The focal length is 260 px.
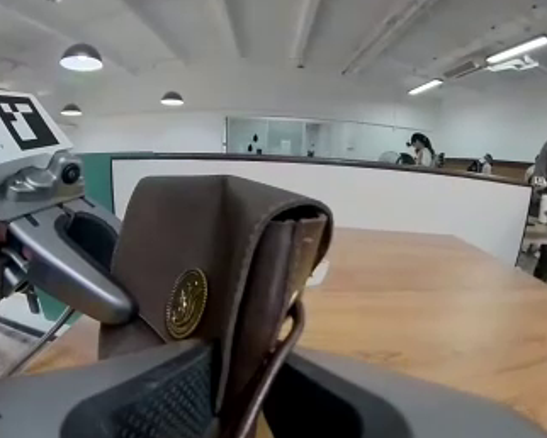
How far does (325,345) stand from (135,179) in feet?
2.91

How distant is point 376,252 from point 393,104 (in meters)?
6.46

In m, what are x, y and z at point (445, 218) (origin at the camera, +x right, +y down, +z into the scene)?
(0.707, -0.003, 0.961)

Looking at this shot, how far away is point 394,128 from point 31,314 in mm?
7201

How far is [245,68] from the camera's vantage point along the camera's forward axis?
5.49m

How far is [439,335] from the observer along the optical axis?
1.113ft

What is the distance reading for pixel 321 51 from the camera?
16.940 feet

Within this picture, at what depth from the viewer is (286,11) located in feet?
12.55

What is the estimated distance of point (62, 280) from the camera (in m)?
0.13

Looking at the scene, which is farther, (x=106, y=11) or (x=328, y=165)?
(x=106, y=11)

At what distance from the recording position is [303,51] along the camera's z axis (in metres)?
5.07

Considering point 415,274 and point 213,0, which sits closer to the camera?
point 415,274

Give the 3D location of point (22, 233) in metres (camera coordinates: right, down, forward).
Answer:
(-0.161, 0.010, 0.122)

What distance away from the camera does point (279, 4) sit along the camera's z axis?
11.899 ft

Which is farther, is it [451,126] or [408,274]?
[451,126]

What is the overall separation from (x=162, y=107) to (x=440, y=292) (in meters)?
6.66

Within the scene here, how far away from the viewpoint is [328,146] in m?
6.04

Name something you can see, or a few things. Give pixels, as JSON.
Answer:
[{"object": "strap", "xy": [240, 415]}]
